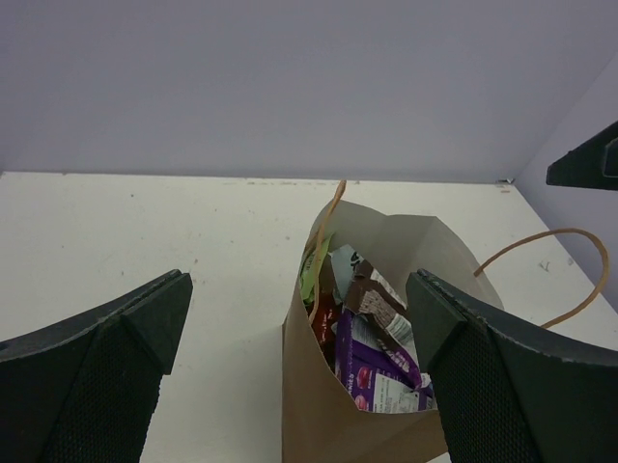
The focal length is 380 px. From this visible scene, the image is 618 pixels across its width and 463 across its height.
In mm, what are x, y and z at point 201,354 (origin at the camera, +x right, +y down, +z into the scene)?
(-153, 161, 504)

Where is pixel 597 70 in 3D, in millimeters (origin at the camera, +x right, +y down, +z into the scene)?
(591, -343, 780)

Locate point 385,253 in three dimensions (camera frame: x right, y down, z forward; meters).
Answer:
(0.075, 0.020, 0.401)

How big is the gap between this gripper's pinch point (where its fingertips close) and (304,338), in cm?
13.3

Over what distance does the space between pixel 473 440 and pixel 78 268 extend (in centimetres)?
59.3

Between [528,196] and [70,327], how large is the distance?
42.61 inches

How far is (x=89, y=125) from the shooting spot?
606mm

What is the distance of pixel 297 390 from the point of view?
30.8 cm

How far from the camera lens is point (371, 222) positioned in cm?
37.4

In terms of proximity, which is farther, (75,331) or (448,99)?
(448,99)

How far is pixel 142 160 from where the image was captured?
0.68 m

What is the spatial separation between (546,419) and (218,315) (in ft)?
1.71

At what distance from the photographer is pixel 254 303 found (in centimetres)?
57.3

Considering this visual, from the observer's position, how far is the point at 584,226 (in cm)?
84.0

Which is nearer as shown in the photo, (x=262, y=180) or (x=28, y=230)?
(x=28, y=230)

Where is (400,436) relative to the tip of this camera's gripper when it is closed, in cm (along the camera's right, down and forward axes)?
(7.3, 12.9, 13.4)

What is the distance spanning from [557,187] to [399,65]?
0.53 metres

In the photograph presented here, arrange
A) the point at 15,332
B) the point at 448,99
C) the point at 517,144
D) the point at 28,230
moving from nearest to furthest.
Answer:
the point at 15,332 < the point at 28,230 < the point at 448,99 < the point at 517,144

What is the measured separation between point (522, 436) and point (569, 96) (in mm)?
966

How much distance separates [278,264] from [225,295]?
10.5 centimetres

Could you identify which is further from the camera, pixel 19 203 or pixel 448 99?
pixel 448 99

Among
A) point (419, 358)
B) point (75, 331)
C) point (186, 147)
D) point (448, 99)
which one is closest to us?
point (75, 331)

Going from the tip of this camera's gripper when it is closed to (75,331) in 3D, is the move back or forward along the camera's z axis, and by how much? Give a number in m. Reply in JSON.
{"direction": "back", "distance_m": 0.060}

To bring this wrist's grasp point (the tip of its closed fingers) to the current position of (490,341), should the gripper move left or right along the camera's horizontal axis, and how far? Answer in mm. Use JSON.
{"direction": "right", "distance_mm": 49}

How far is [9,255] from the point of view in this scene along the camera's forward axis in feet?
1.76

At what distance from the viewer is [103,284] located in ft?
1.77

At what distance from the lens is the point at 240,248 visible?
0.64m
